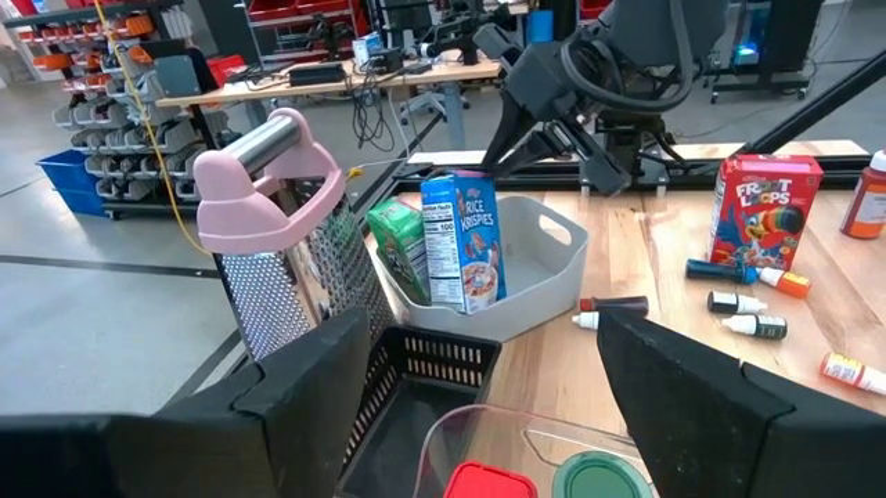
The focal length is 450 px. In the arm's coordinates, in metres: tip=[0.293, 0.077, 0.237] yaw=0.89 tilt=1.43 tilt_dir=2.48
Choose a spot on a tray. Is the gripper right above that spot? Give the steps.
Tray: pixel (555, 256)
Spot straight below the gripper: below the picture
Offset right in the picture ~ 0.090 m
Offset up in the picture ~ 0.372 m
Picture right, in the arm's axes = (cos(yaw), sin(yaw)) = (cos(0.89), sin(0.89)) = (0.629, 0.777)
Picture up, in the arm's axes = (-sin(yaw), cos(yaw)) = (-0.777, 0.629)
Move = offset right * picture right + offset up * picture up = 0.090 * (0.629, 0.777) + 0.372 * (-0.777, 0.629) = (-0.232, 0.304) m
New position = tip + move = (0.293, 0.077) + (-0.232, 0.304) = (0.061, 0.381) m
Distance to move = sqrt((-0.232)**2 + 0.304**2) = 0.382 m
Lined up (within 0.02 m)? 0.382 >= 0.02, so no
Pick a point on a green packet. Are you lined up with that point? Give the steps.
Green packet: pixel (402, 249)
Spot straight below the gripper: below the picture
Offset right in the picture ~ -0.071 m
Offset up in the picture ~ 0.295 m
Picture right, in the arm's axes = (cos(yaw), sin(yaw)) = (cos(0.89), sin(0.89)) = (0.629, 0.777)
Picture up, in the arm's axes = (-sin(yaw), cos(yaw)) = (-0.777, 0.629)
Move = offset right * picture right + offset up * picture up = -0.071 * (0.629, 0.777) + 0.295 * (-0.777, 0.629) = (-0.274, 0.130) m
New position = tip + move = (0.293, 0.077) + (-0.274, 0.130) = (0.019, 0.207) m
Distance to move = sqrt((-0.274)**2 + 0.130**2) = 0.303 m
Lined up (within 0.02 m)? 0.303 >= 0.02, so no
